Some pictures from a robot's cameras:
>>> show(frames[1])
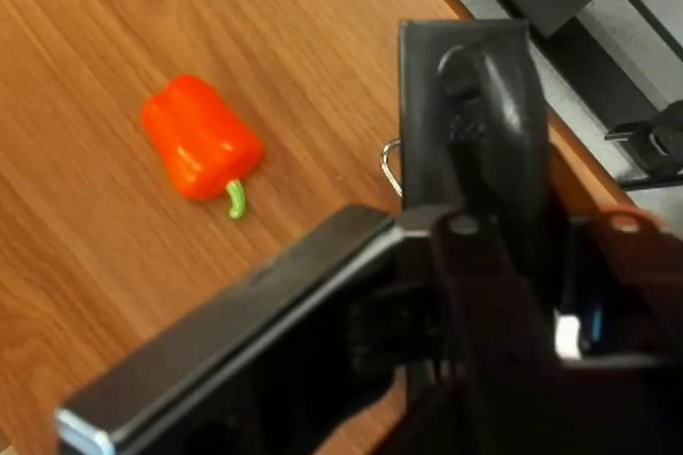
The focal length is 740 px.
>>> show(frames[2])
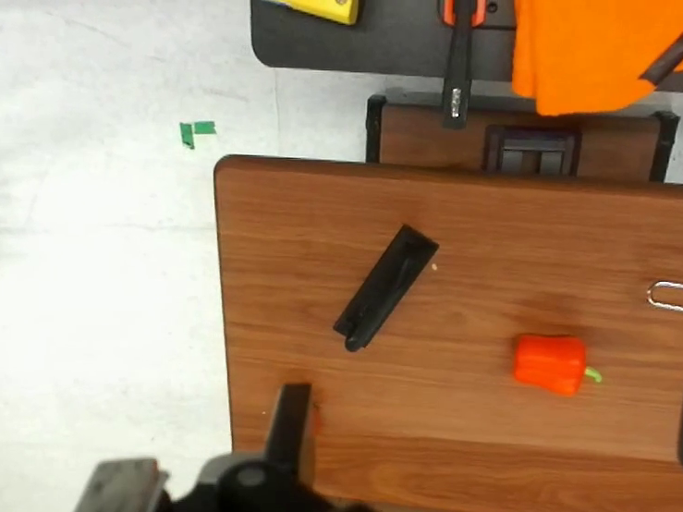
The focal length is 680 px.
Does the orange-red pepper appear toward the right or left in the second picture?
right

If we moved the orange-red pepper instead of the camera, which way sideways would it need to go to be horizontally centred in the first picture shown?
right

